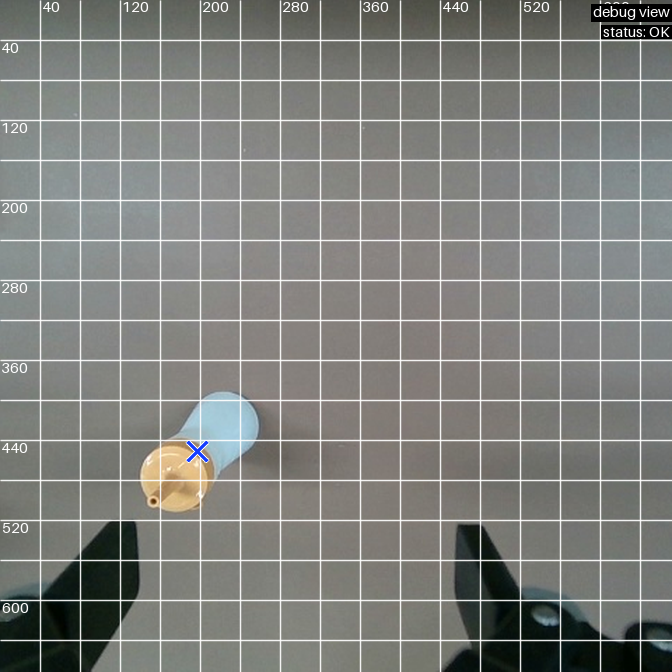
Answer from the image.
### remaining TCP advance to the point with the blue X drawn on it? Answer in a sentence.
Projected onto the approach axis, the distance from the fingertips to the point with the blue X drawn on it comes to 24.7 centimetres.

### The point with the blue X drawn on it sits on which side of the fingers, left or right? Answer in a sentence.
Horizontally, the point with the blue X drawn on it is offset from the gripper to the left.

